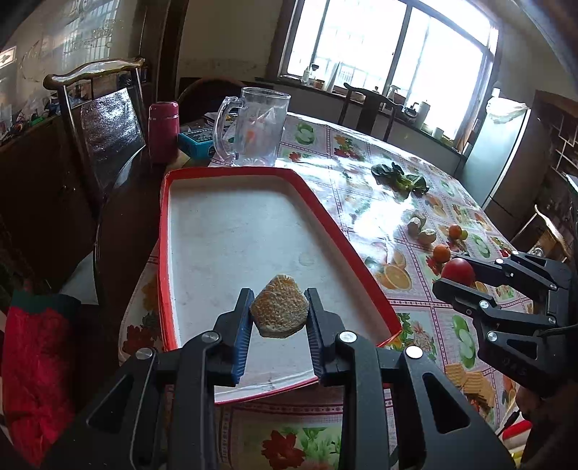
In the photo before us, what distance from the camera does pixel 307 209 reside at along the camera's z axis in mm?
324

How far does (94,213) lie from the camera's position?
50.5 cm

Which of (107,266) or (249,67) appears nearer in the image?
(107,266)

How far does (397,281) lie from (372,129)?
1.539 metres

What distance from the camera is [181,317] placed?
17.7cm

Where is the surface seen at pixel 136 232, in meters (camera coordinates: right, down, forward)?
(-0.199, -0.007, 0.268)

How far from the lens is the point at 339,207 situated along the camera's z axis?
1.193ft

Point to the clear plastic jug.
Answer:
[253,127]

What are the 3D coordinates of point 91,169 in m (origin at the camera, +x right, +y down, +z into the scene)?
(-0.517, -0.187, 0.434)

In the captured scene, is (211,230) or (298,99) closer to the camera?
(211,230)

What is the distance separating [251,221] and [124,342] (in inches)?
8.26

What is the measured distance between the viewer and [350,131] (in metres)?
0.571

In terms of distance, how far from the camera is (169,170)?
0.407m

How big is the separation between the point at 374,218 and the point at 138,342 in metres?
0.383

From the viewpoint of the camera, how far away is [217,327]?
8.7 cm

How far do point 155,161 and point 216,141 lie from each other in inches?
7.98

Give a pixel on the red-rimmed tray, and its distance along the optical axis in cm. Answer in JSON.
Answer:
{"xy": [253, 174], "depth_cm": 34.6}

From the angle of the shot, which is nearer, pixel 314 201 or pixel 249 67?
pixel 314 201

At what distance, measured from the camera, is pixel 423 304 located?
0.794 ft
